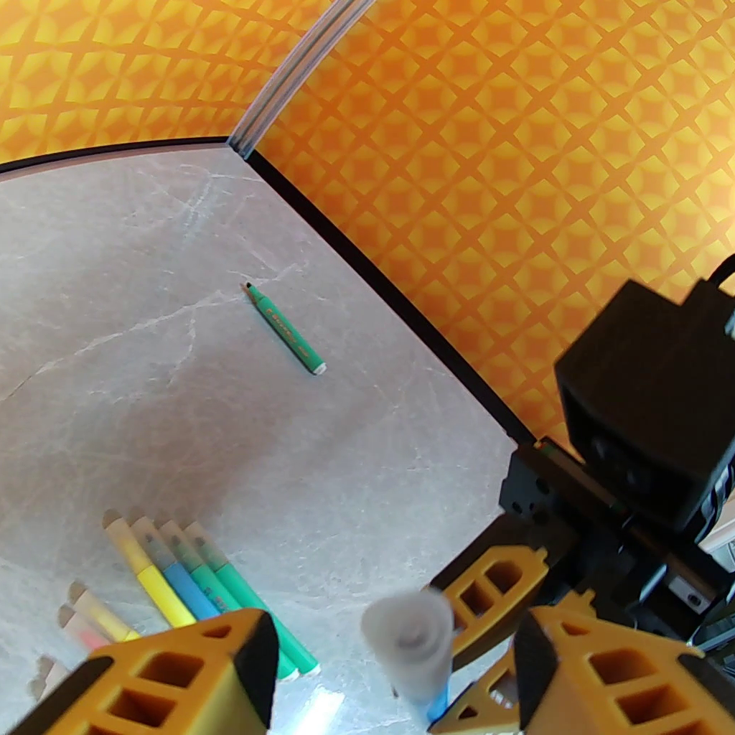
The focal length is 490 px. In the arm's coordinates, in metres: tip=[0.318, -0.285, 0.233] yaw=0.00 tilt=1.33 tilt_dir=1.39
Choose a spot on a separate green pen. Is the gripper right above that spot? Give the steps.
Separate green pen: pixel (209, 586)
Going straight down, the gripper lands at: (138, 684)
Gap right in the picture ≈ 0.034 m
Gap up in the picture ≈ 0.077 m
Picture right, in the arm's axes = (cos(yaw), sin(yaw)) = (cos(0.00), sin(0.00)) = (1.000, 0.000)
Picture up, in the arm's axes = (-sin(yaw), cos(yaw)) = (0.000, 1.000)
Move = gap right · picture right + gap up · picture up = 0.034 · (1.000, 0.000) + 0.077 · (0.000, 1.000) = (0.034, 0.077) m
Goal = tip + move = (0.318, -0.285) + (0.034, 0.077) = (0.352, -0.208) m
Length of the move = √(0.034² + 0.077²) = 0.084 m
Lined up (within 0.02 m)? 0.084 ≥ 0.02, so no
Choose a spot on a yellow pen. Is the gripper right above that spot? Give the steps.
Yellow pen: pixel (120, 534)
Going straight down, the gripper lands at: (138, 684)
Gap right in the picture ≈ -0.030 m
Gap up in the picture ≈ 0.091 m
Picture right, in the arm's axes = (cos(yaw), sin(yaw)) = (cos(0.00), sin(0.00)) = (1.000, 0.000)
Picture up, in the arm's axes = (-sin(yaw), cos(yaw)) = (0.000, 1.000)
Move = gap right · picture right + gap up · picture up = -0.030 · (1.000, 0.000) + 0.091 · (0.000, 1.000) = (-0.030, 0.091) m
Goal = tip + move = (0.318, -0.285) + (-0.030, 0.091) = (0.288, -0.194) m
Length of the move = √((-0.030)² + 0.091²) = 0.096 m
Lined up (within 0.02 m)? 0.096 ≥ 0.02, so no
